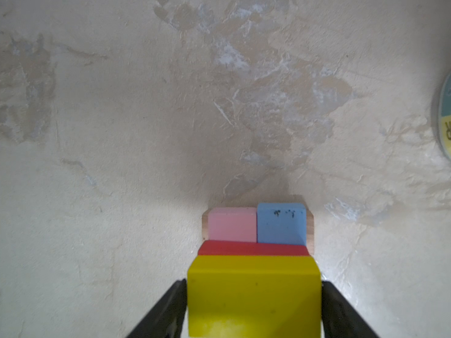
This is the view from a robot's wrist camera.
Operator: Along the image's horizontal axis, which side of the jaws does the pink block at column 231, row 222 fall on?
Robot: Left.
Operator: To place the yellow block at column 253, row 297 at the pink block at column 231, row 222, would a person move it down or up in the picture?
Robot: Up.
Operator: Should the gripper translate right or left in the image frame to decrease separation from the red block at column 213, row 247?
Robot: Left.
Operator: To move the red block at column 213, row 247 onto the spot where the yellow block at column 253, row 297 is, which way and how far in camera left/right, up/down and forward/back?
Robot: Right by 0.9 inches; down by 0.5 inches; back by 0.9 inches.
